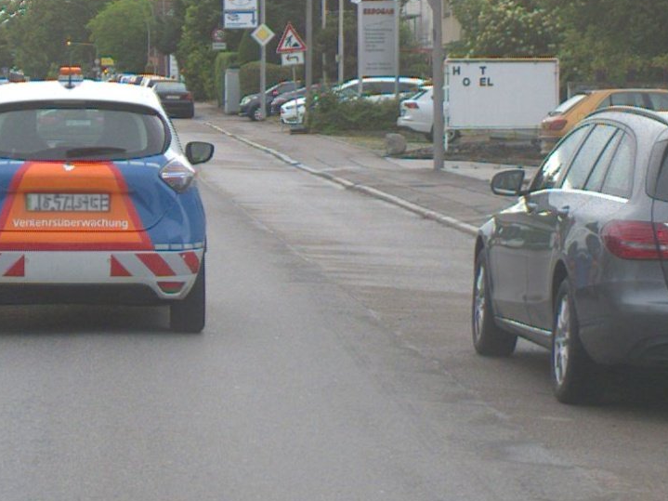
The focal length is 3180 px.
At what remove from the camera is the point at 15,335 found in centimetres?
1908

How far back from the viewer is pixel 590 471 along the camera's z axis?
12.9m

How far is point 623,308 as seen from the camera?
14.9 meters

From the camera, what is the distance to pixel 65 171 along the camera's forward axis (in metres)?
18.7

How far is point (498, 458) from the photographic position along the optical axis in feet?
43.5

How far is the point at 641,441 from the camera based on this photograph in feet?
46.9

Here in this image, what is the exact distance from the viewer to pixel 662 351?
588 inches

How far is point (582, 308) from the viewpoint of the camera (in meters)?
15.9

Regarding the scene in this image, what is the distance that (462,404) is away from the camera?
15408 mm
